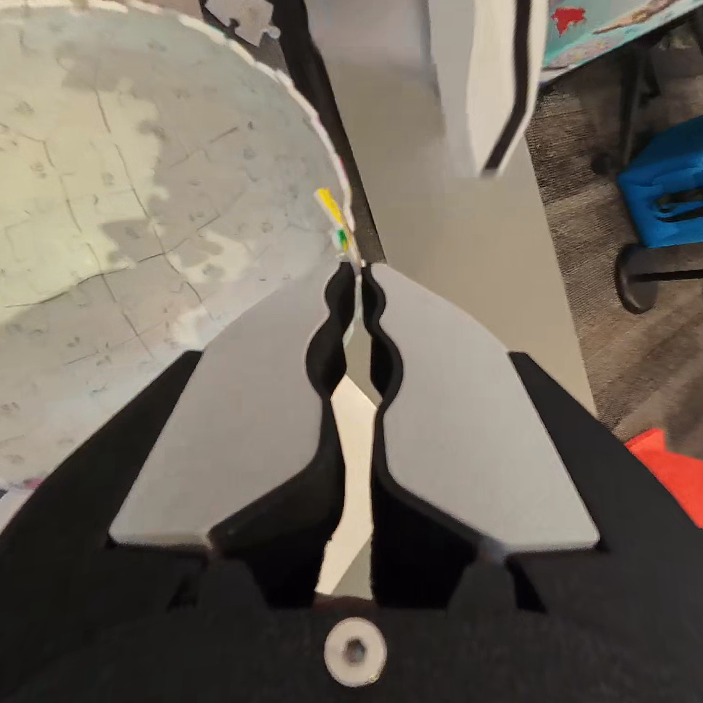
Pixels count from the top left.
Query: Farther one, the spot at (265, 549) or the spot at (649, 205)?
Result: spot at (649, 205)
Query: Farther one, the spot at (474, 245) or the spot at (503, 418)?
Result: spot at (474, 245)
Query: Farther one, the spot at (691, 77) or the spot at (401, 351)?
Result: spot at (691, 77)
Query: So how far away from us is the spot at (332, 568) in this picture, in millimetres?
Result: 261
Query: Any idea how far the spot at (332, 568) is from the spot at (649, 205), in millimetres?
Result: 1775
